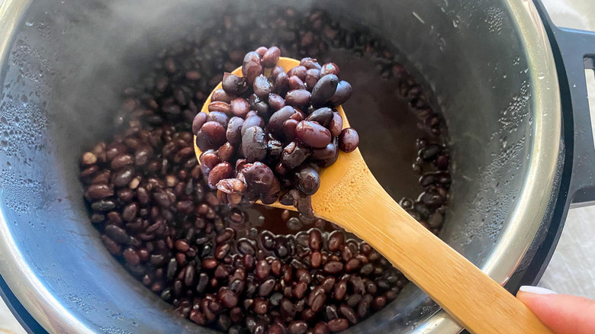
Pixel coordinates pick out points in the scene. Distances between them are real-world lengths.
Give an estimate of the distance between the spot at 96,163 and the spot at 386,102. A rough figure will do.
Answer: 14 cm
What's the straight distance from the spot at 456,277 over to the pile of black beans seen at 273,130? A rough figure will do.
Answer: 8 cm
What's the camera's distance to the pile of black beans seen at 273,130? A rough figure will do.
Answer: 19 cm
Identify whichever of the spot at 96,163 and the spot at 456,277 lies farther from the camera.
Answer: the spot at 96,163
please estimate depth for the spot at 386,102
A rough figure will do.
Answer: 27 cm
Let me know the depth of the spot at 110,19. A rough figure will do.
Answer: 24 cm
